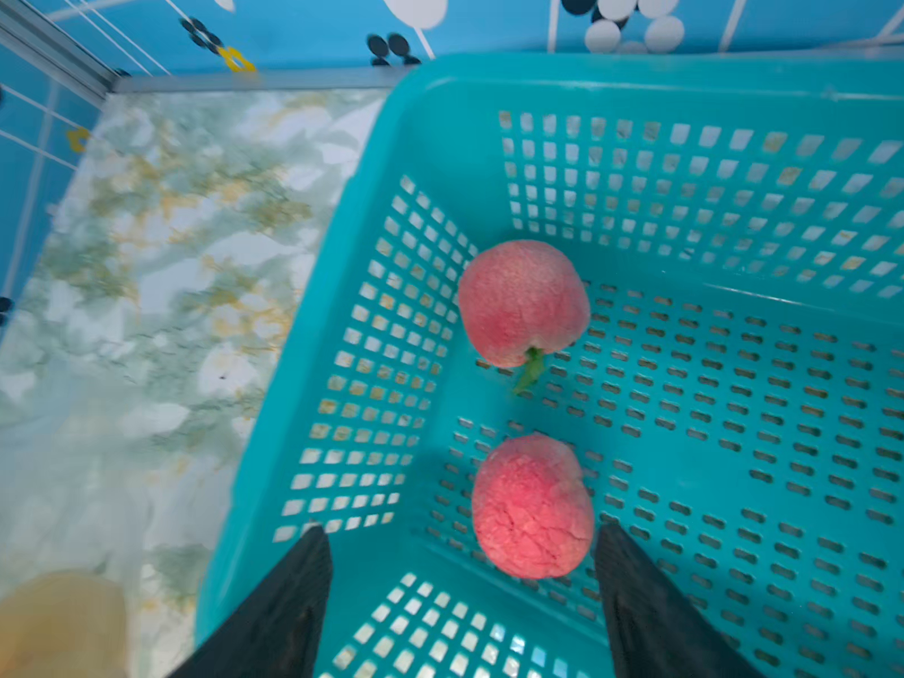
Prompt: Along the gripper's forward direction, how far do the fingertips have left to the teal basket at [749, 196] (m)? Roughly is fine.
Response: About 0.11 m.

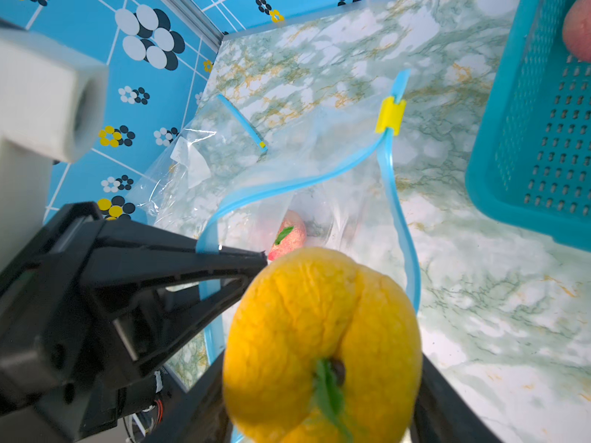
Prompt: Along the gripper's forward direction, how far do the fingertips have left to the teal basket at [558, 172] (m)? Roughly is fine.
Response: About 0.19 m.

